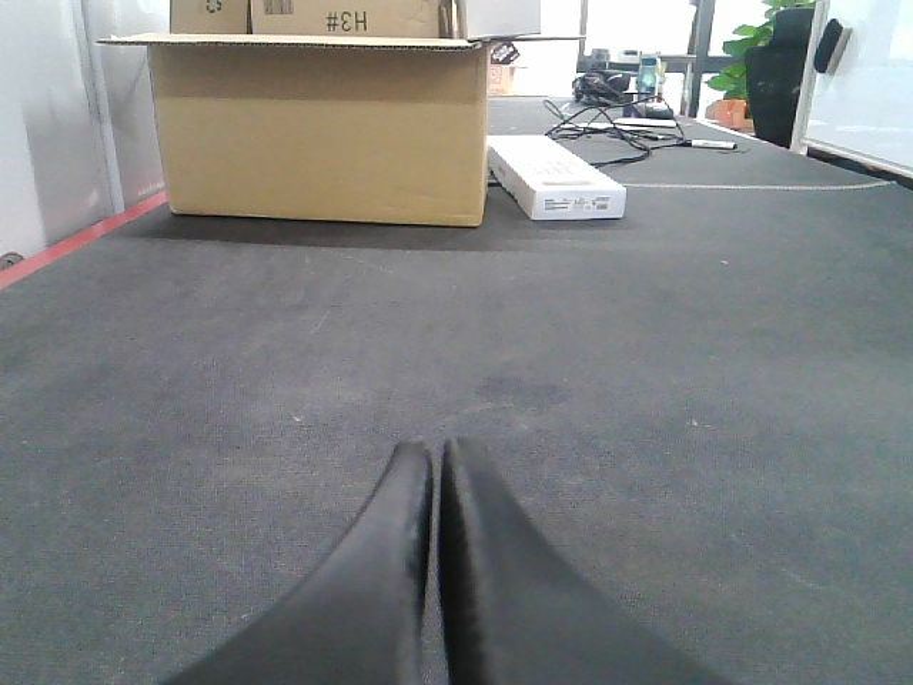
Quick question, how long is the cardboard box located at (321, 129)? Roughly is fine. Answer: Approx. 45cm
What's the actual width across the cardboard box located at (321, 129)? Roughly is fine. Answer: Approx. 25cm
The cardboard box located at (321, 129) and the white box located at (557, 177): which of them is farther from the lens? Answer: The white box
